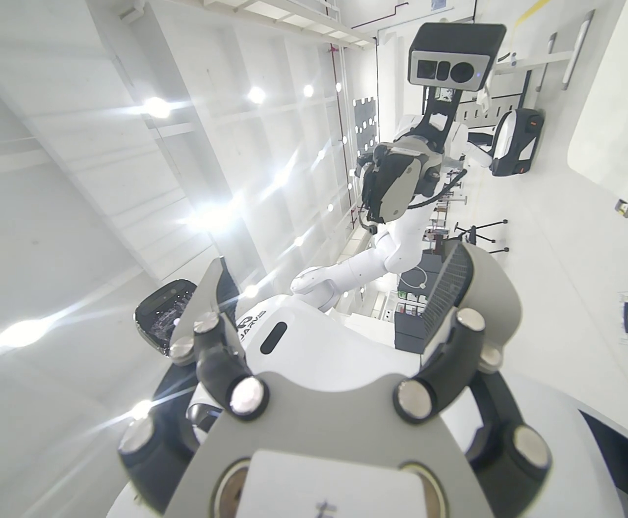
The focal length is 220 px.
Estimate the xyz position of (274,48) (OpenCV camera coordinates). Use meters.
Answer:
(-1.223, -4.030, 4.545)

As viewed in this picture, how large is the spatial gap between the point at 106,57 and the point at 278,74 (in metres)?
3.24

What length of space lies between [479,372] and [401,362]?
341 mm

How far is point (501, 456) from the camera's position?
0.201 feet

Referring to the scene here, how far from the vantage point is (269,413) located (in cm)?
6.1

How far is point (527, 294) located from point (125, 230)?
4.34m

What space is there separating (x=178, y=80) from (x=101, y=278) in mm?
2800

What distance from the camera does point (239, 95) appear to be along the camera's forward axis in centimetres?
393.7

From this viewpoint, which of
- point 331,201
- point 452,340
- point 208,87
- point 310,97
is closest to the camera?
point 452,340

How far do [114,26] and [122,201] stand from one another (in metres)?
2.12

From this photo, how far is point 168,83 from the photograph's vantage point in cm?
298.9

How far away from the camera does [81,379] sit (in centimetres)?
264.5

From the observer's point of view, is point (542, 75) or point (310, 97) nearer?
point (542, 75)

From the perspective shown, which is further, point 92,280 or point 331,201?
point 331,201

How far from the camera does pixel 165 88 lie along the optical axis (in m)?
3.00

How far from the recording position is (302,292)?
1.993 feet

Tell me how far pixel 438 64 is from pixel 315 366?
1.462ft

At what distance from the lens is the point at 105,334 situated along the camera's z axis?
9.319 ft

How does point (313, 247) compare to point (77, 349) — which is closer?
point (77, 349)

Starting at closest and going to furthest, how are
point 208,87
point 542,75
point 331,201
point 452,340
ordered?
1. point 452,340
2. point 542,75
3. point 208,87
4. point 331,201

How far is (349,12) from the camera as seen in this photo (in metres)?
5.68

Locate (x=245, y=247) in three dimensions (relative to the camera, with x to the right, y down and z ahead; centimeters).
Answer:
(-184.0, 10.9, 460.0)

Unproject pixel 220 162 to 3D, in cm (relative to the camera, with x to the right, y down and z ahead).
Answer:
(-185.2, -131.4, 359.2)
